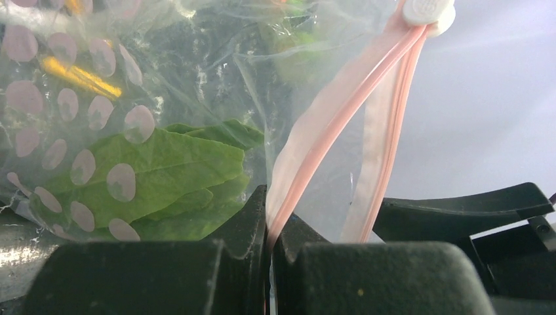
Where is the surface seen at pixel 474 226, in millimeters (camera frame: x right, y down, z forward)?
(133, 44, 185)

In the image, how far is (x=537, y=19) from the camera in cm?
65.7

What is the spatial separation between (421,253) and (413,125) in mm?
825

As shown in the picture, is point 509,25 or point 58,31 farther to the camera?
point 509,25

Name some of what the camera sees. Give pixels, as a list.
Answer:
- white slider (428, 10)

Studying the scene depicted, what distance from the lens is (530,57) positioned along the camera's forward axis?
0.660 metres

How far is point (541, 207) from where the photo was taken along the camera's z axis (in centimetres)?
17.5

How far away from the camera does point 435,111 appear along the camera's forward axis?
2.446ft

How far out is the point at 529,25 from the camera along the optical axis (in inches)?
26.13

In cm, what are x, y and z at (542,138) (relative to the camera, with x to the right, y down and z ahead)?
(61.8, -5.1, 64.1)

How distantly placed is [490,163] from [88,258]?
2.801 feet

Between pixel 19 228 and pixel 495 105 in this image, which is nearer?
pixel 19 228

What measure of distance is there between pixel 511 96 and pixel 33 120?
2.978ft

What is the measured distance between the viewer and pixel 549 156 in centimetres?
63.3

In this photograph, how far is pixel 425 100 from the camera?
2.483 ft

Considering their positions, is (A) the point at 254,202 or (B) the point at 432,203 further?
(B) the point at 432,203

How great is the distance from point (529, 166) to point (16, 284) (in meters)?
0.933

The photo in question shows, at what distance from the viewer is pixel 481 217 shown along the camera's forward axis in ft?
0.597
